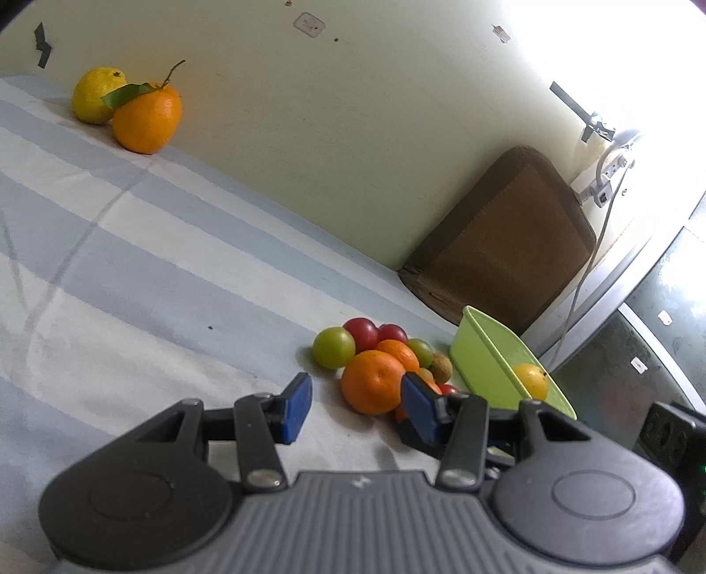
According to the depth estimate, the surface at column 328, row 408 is 7.4 inches from the camera.
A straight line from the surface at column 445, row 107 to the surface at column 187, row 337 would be 16.1 inches long.
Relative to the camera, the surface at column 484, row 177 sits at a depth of 17.0 inches.
